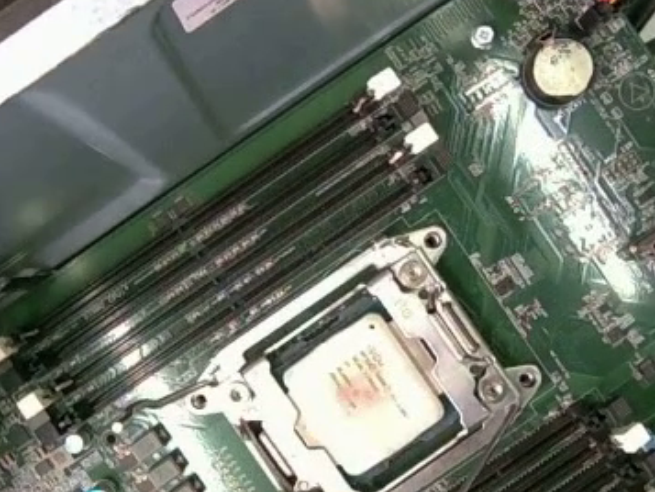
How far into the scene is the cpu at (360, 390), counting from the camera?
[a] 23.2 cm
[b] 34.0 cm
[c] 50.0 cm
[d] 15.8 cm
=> [a]
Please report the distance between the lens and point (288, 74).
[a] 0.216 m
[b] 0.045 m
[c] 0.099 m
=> [a]
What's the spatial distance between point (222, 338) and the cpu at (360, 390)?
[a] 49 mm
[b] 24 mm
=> [a]
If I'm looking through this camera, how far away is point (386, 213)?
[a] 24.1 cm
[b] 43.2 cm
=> [a]
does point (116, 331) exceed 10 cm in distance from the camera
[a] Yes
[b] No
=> [a]
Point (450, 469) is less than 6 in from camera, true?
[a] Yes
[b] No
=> [b]
